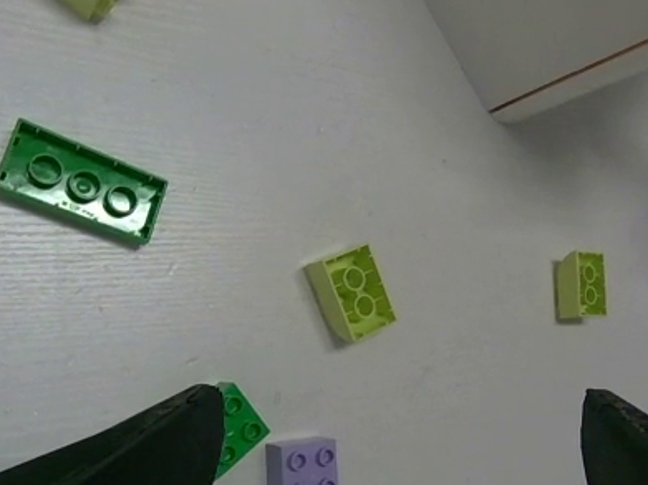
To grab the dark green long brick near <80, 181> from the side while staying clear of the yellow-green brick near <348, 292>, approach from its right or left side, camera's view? left
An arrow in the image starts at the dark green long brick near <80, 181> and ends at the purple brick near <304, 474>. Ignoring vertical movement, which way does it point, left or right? right
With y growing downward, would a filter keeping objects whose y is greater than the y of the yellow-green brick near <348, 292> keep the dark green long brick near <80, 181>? no
